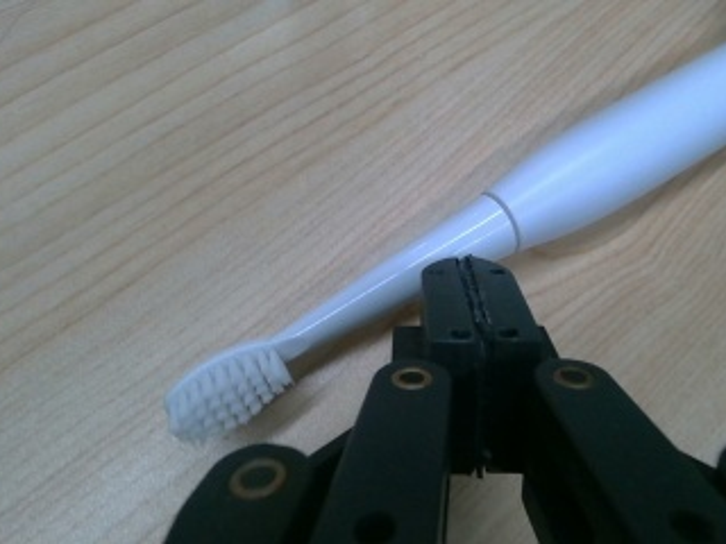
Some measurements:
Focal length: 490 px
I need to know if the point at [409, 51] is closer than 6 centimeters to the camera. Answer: no
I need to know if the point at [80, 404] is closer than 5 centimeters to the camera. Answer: no
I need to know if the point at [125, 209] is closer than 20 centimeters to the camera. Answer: yes
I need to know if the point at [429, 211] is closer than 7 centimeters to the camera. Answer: no
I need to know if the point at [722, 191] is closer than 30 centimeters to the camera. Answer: yes
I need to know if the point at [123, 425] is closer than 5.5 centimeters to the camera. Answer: no
